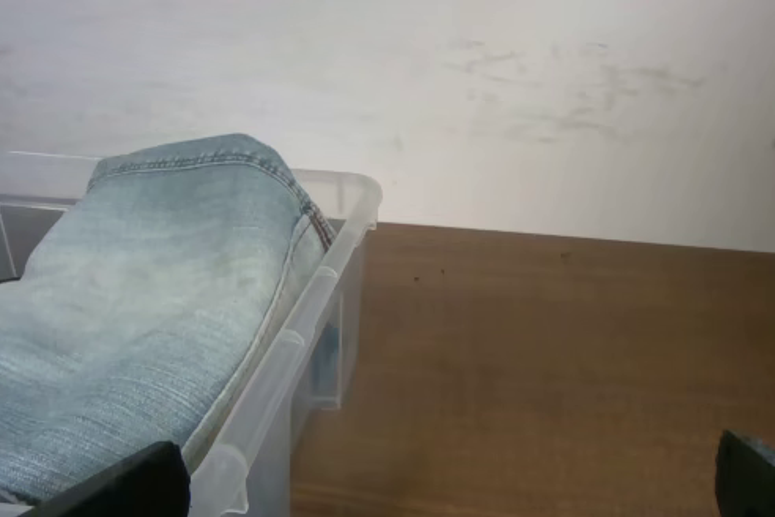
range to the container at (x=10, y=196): 373 millimetres
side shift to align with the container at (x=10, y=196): left 312 millimetres
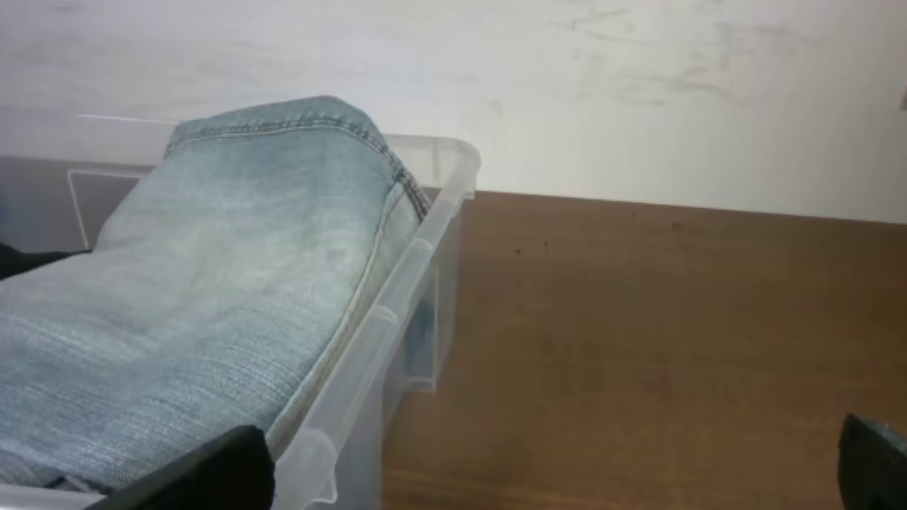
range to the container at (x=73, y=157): 373 millimetres
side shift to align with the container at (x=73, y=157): left 317 millimetres
